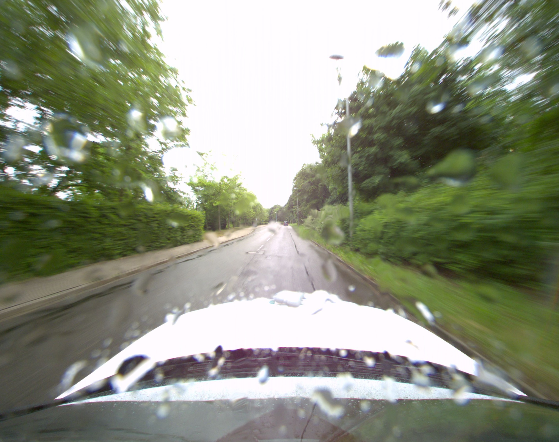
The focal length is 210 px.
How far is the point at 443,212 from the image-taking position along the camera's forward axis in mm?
4243

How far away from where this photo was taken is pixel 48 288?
5016mm

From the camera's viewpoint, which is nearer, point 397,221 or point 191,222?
point 397,221

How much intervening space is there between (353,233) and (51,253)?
10.2 metres

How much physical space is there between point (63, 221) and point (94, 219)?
101cm

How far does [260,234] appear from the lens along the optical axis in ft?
85.3

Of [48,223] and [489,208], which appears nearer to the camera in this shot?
[489,208]

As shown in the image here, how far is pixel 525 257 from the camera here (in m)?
3.26

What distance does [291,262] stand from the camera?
7670 mm

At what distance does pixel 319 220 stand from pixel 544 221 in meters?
16.4

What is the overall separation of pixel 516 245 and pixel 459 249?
2.48ft

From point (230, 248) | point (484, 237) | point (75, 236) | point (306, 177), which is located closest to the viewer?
point (484, 237)

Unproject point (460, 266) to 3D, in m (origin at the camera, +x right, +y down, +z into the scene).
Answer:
(3.45, 0.89, 4.06)

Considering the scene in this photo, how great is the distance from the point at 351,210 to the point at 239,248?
22.4 ft

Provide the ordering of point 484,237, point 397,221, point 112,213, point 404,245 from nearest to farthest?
1. point 484,237
2. point 404,245
3. point 397,221
4. point 112,213

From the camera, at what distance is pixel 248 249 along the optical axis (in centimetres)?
1162

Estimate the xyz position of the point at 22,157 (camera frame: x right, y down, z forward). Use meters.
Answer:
(-14.98, -3.51, 12.02)

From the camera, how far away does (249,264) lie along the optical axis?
25.0 ft

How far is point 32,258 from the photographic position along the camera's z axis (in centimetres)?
586

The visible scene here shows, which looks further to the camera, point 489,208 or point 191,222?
point 191,222

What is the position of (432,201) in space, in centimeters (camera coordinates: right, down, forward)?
(324, -39, 457)

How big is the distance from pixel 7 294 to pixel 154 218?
6874 millimetres

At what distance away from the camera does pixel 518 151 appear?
5.26 metres
